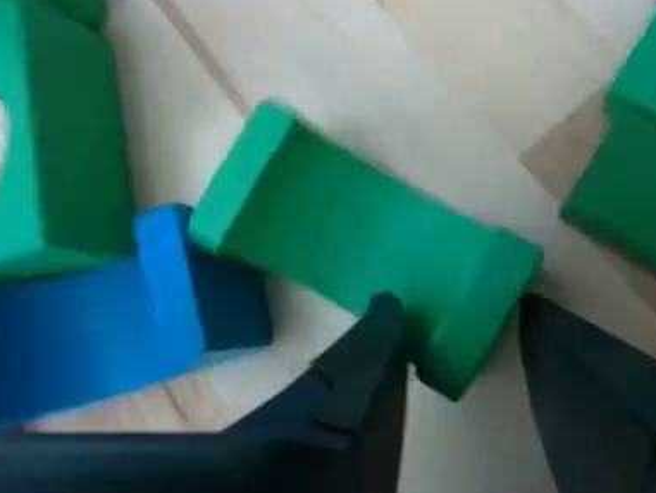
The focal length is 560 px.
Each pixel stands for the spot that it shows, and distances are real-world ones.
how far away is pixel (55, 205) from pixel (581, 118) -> 114mm
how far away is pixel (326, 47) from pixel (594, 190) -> 74mm
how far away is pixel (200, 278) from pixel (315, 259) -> 23mm
